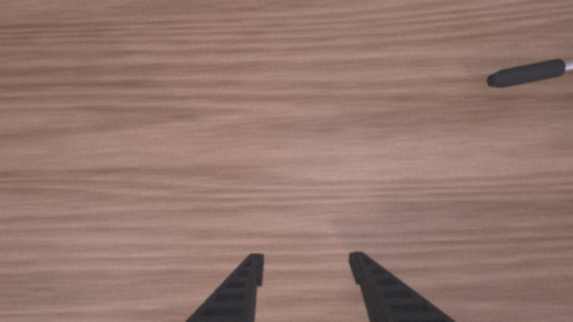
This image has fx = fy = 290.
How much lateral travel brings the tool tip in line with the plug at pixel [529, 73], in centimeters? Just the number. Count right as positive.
+14

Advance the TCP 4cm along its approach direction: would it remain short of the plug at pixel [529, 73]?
Yes

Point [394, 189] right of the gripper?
Yes

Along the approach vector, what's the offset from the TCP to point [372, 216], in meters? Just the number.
0.05

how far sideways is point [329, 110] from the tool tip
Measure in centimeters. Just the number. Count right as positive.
+2

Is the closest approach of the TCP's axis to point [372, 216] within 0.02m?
No

